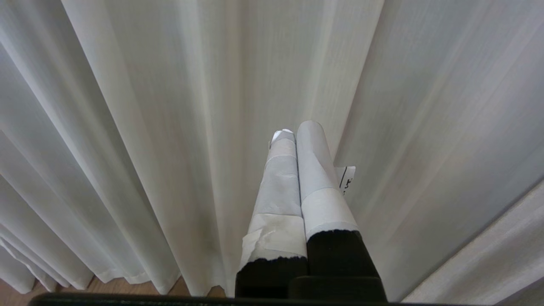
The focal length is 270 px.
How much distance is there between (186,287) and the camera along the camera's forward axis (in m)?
0.92

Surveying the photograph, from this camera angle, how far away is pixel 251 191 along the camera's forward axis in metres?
0.58

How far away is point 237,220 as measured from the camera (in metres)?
0.61

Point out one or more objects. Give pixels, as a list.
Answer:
- curtains (170, 106)

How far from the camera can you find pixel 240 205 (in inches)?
23.23

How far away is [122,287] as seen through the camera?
0.98m
